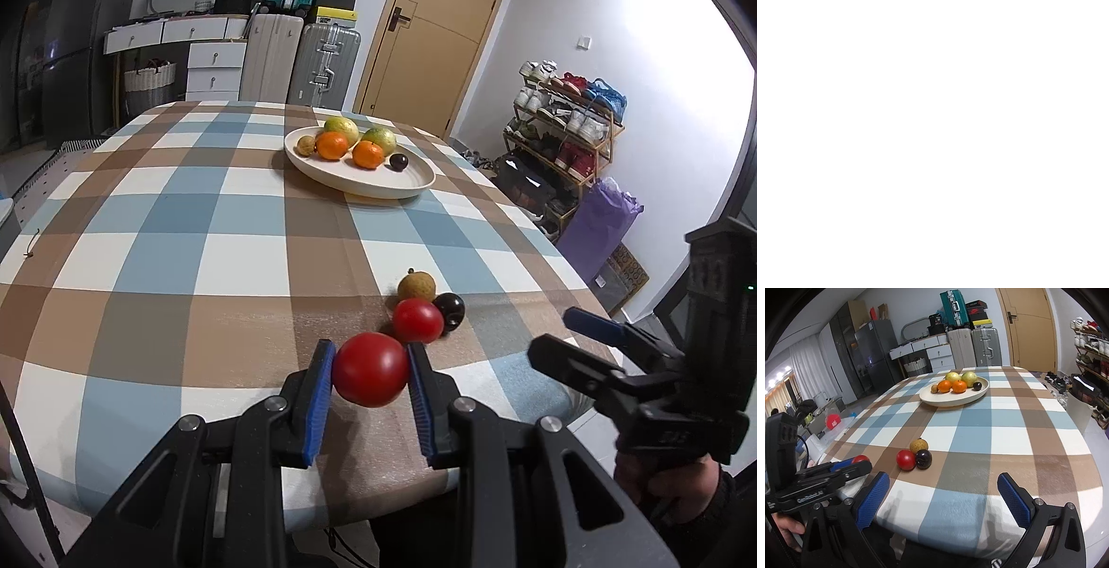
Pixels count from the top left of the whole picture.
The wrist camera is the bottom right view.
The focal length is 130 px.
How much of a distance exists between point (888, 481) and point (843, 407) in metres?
2.14

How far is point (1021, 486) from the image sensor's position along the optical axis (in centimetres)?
13.2

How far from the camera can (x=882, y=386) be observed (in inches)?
86.98

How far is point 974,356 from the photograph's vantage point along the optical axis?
4.956ft

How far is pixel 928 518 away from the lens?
0.13 m

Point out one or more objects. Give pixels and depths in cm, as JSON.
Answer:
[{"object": "red tomato", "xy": [906, 460], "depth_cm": 18.1}, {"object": "checked tablecloth", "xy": [980, 421], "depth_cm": 24.6}, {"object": "dark plum", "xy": [923, 459], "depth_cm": 17.9}, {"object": "tan longan", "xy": [918, 446], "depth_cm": 19.7}, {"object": "suitcases", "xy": [984, 347], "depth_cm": 136.3}]

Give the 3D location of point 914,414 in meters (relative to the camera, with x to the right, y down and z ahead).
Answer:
(-0.074, -0.059, 0.332)

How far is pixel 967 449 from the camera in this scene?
20.1 centimetres

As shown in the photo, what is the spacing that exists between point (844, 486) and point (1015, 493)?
0.901ft

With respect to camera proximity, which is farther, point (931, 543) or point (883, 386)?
point (883, 386)

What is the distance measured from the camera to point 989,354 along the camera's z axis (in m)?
1.42

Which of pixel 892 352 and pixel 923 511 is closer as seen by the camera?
pixel 923 511

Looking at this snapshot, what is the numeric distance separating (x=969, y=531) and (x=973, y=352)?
1.87 meters

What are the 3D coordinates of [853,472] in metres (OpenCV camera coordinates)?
(-0.113, 0.045, 0.135)

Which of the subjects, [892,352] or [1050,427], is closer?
[1050,427]

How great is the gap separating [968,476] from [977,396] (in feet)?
0.64

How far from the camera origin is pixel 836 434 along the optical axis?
0.67 m

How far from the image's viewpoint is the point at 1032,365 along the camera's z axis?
1.68 meters
